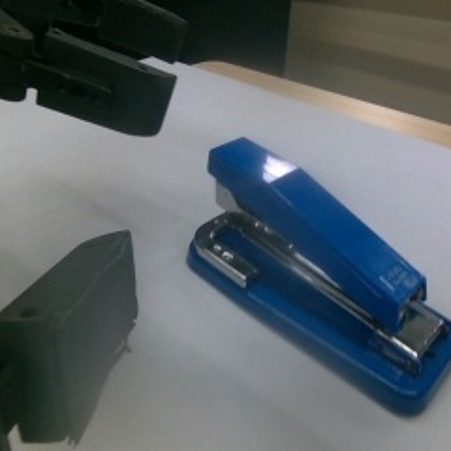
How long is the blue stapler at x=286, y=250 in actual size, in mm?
Approximately 127 mm.
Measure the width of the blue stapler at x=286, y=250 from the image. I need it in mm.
Approximately 59 mm.
